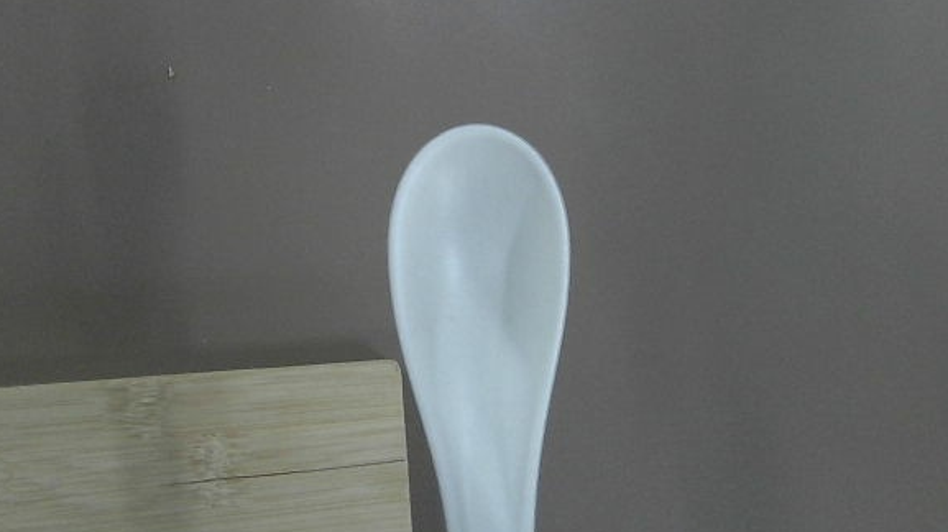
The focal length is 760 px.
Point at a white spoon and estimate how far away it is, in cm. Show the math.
Position in the image: (478, 301)
Opposite edges: (403, 359), (557, 359)
Apparent size = 557 - 403 = 154 px
Real size ≈ 3.3 cm
Depth = focal length × real size / apparent size = 760 × 3.3 / 154 = 16.3 cm
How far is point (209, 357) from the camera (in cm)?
26.2
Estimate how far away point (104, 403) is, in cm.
23.7
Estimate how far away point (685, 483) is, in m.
0.29
